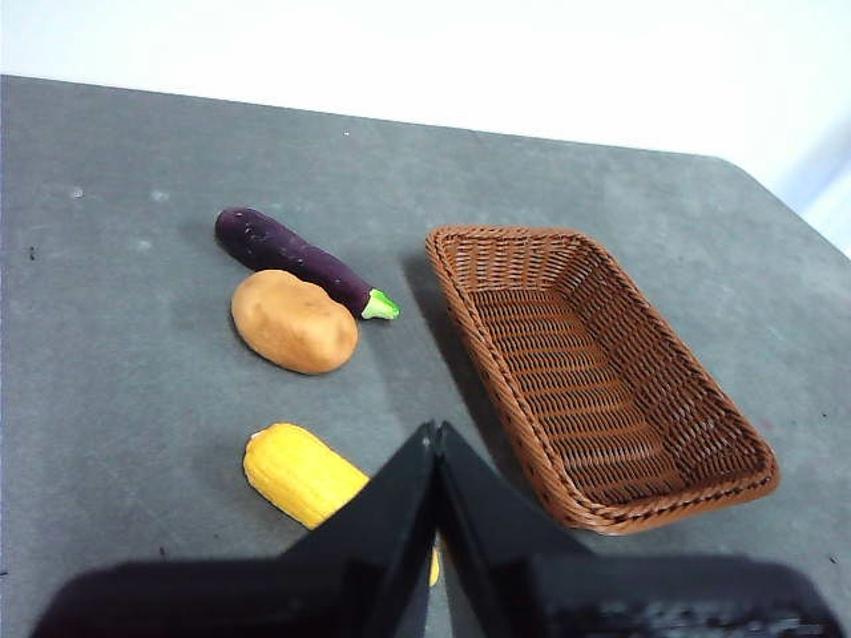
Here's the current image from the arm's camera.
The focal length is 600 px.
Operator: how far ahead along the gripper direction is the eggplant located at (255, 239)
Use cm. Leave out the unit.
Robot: 37.2
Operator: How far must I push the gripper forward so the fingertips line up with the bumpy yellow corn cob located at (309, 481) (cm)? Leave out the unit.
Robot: 17.5
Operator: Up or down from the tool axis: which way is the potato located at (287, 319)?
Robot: down
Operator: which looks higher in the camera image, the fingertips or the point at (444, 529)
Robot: the fingertips
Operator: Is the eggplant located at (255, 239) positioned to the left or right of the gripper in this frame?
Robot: left
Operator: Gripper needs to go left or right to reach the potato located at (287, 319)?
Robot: left
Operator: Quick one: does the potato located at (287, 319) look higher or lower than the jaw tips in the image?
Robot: higher
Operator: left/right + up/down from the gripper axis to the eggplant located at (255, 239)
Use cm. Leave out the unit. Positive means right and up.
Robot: -14.7, -4.0
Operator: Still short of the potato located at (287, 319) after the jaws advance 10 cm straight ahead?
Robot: yep
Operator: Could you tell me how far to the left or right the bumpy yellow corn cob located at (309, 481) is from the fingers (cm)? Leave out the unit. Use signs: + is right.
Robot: -7.2
